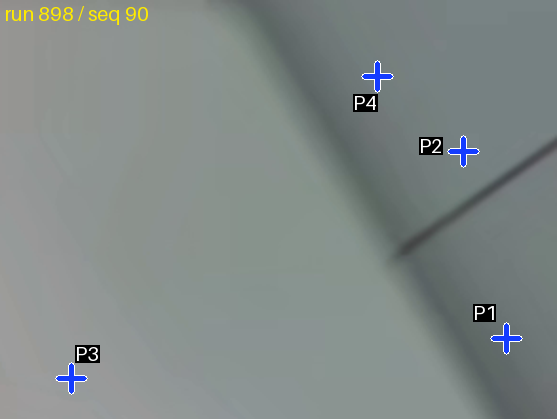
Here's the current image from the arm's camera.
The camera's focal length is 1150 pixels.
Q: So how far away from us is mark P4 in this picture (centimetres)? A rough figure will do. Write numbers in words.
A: Seventy-six centimetres.
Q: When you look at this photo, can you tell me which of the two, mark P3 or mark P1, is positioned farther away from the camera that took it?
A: Mark P1.
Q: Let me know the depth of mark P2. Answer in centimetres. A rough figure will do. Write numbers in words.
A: Seventy-four centimetres.
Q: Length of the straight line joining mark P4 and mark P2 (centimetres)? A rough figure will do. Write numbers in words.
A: Seven centimetres.
